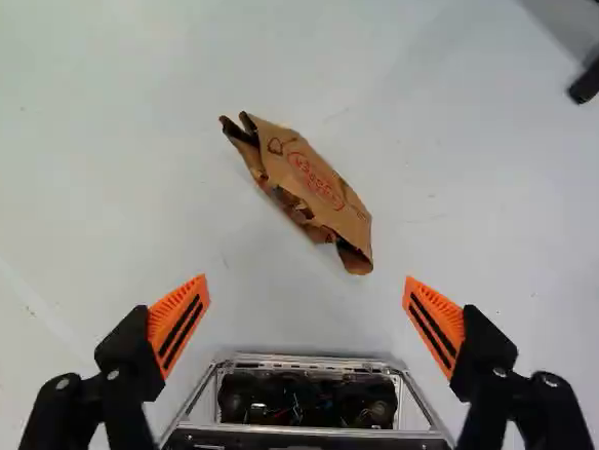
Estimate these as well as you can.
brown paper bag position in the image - x=311, y=184
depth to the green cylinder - not found
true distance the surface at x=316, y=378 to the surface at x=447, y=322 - 668 millimetres
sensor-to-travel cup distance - travel cup not found
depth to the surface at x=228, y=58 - 764 millimetres
